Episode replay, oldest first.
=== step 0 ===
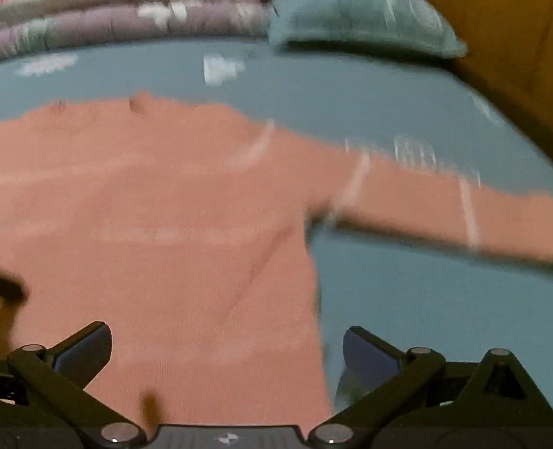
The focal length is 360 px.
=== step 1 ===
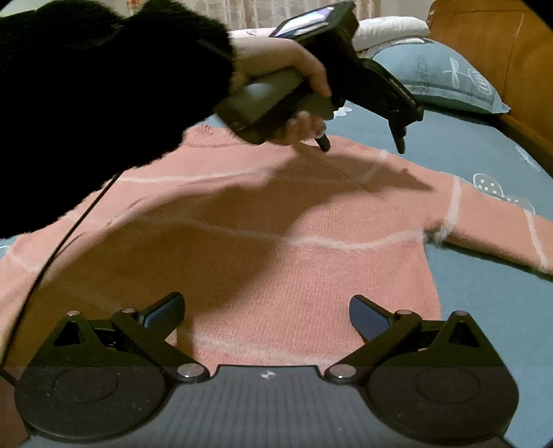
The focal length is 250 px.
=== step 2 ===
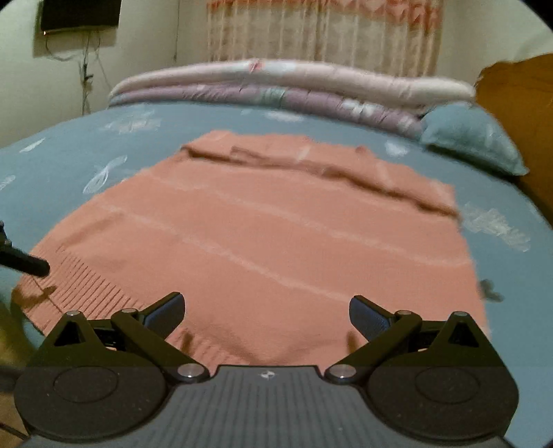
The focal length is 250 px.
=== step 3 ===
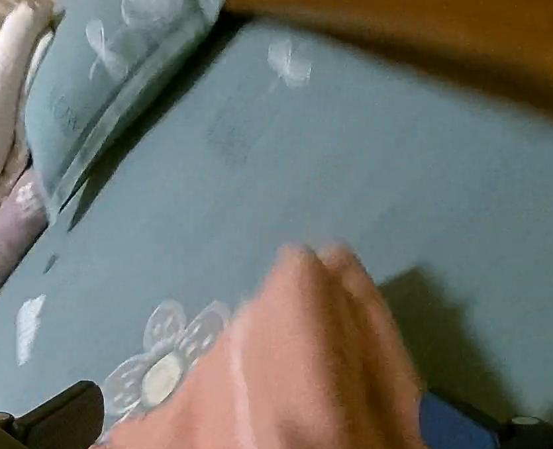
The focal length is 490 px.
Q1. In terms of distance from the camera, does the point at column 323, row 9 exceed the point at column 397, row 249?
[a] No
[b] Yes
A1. [b]

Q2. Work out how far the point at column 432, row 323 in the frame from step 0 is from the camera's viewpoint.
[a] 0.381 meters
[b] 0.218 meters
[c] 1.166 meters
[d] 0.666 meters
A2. [b]

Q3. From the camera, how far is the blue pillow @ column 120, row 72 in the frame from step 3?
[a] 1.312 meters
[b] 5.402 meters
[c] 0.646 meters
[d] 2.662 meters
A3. [c]

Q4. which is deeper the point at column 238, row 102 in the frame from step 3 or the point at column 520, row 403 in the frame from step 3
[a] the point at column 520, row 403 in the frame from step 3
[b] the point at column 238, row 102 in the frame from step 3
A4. [b]

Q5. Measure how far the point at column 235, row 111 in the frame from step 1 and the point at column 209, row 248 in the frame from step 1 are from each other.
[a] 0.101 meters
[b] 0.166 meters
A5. [a]

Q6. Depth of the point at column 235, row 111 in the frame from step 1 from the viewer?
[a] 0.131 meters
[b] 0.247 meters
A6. [a]

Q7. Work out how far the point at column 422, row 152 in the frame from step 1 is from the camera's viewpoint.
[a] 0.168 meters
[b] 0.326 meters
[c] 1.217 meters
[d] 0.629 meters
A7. [b]

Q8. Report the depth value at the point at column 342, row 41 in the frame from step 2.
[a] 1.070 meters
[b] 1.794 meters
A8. [b]

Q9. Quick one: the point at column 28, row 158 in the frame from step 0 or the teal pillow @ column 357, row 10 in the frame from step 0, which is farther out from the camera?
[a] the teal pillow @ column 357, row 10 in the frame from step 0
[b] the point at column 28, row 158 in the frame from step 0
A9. [a]

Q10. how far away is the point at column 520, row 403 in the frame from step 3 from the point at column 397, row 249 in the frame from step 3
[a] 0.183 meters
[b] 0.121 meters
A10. [b]

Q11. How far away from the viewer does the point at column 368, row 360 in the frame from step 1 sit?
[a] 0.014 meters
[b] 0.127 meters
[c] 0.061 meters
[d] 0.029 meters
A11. [c]

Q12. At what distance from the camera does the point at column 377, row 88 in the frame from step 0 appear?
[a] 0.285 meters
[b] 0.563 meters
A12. [b]

